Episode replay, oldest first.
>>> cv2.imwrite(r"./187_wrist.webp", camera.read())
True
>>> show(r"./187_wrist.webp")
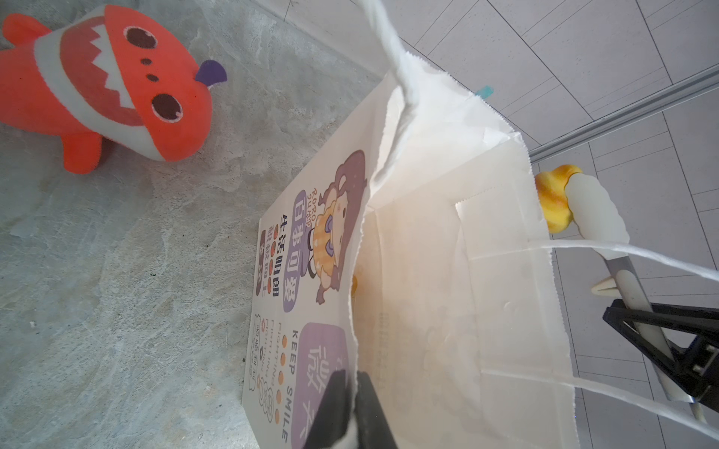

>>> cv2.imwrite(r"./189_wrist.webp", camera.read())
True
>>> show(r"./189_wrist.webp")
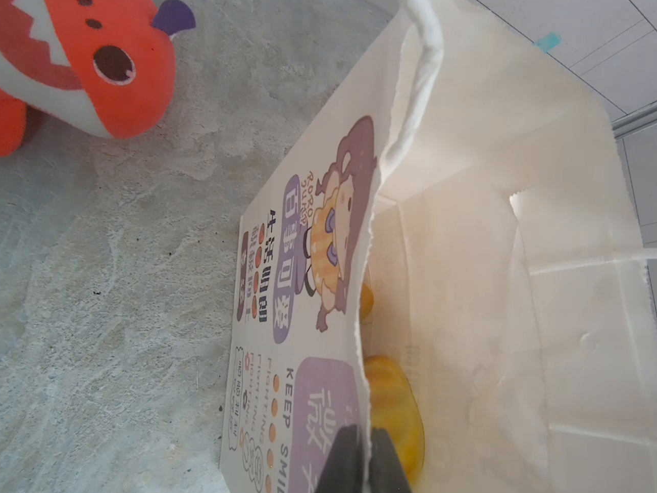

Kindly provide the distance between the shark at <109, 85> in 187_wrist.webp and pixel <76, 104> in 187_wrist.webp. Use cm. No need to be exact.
3cm
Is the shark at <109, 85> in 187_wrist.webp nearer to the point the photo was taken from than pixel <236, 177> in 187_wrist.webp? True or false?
true
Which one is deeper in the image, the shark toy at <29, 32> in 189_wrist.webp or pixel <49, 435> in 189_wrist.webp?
pixel <49, 435> in 189_wrist.webp
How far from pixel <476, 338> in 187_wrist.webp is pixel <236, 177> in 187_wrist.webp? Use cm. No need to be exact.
32cm
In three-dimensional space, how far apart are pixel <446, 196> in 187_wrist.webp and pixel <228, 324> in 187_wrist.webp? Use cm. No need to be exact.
27cm
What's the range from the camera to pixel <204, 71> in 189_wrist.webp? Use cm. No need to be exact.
36cm
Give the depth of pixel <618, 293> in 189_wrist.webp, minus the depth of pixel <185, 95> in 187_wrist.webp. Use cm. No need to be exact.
-7cm
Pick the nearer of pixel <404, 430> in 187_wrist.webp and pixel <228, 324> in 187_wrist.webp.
pixel <404, 430> in 187_wrist.webp
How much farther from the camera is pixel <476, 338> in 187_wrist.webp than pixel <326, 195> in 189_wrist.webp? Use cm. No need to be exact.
7cm
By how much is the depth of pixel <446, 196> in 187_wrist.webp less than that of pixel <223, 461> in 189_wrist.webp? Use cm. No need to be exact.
4cm
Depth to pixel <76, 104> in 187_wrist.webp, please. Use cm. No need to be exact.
20cm
